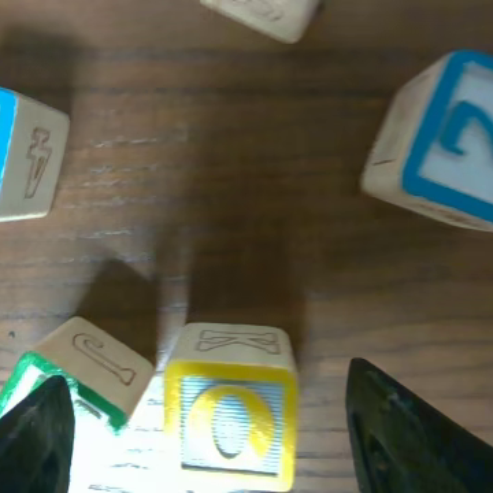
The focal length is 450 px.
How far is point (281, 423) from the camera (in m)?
0.101
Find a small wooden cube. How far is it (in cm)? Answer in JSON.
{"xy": [232, 370], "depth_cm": 10.1}
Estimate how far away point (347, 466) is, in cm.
13.1
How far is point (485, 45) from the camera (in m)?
0.117
